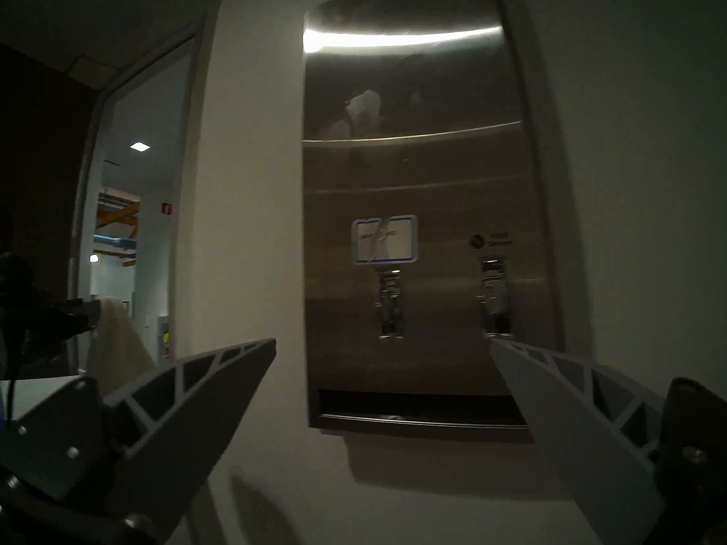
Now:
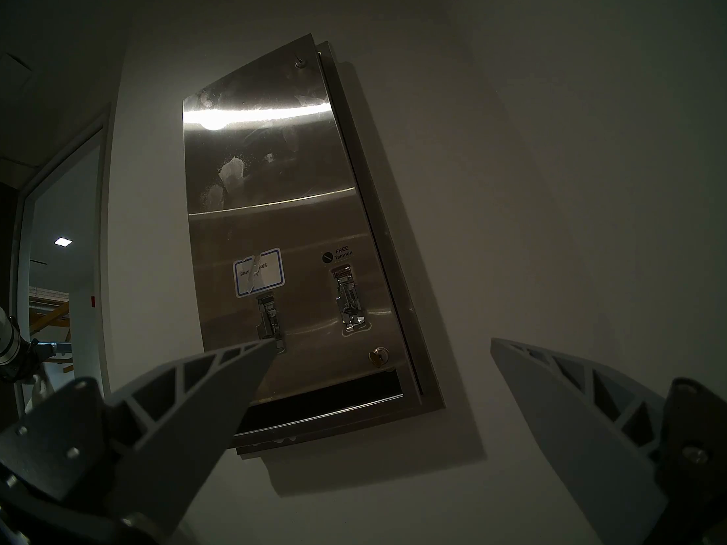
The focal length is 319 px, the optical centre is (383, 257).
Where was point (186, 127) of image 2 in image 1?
[308, 44]
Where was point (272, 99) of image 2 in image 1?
[425, 24]
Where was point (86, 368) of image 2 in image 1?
[149, 270]
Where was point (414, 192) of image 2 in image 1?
[593, 178]
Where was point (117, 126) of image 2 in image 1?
[219, 33]
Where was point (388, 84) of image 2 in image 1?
[571, 33]
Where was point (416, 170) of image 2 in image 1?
[600, 149]
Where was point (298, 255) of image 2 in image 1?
[438, 228]
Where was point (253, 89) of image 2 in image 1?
[400, 8]
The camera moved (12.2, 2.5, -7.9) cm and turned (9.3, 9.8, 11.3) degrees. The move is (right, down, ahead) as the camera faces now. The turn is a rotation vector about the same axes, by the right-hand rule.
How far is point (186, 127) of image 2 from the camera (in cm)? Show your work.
Same point in image 1: (308, 44)
Lens distortion: too large to triangulate
Estimated depth ≈ 58.8 cm
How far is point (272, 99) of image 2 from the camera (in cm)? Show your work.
Same point in image 1: (425, 24)
Lens distortion: too large to triangulate
Estimated depth ≈ 54.4 cm
